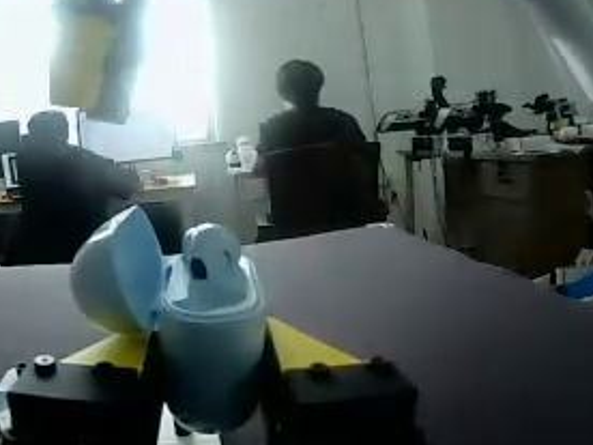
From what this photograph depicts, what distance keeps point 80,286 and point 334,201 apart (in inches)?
60.84

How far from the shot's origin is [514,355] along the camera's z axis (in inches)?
11.95

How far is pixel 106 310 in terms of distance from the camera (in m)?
0.097

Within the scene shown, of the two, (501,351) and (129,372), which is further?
(501,351)

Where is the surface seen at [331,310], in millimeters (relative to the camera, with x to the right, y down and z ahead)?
(36, 86, 436)

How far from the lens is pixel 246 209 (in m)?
2.410

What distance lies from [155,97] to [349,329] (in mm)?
2388

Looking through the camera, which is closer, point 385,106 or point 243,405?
point 243,405

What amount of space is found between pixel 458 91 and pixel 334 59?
854mm

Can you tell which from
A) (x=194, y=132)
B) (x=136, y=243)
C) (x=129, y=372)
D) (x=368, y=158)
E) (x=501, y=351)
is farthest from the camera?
(x=194, y=132)

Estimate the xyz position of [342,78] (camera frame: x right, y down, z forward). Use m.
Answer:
(0.305, -0.878, 2.704)

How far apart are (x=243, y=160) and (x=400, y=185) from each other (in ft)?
3.290

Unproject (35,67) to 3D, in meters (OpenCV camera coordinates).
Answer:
(-1.576, -0.919, 2.302)

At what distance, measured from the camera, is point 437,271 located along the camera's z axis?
50.9 centimetres

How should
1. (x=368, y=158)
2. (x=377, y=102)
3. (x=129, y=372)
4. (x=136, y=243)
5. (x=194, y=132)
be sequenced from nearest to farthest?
(x=129, y=372) < (x=136, y=243) < (x=368, y=158) < (x=194, y=132) < (x=377, y=102)

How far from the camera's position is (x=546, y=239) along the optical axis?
1555 mm

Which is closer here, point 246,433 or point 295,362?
point 295,362

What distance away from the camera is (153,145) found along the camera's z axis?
2.244 metres

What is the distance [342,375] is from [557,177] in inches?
69.03

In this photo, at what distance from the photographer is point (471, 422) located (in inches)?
9.41

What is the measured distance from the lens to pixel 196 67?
2.490 meters

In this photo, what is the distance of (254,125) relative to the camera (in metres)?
2.633

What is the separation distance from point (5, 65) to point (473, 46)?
305.2 cm
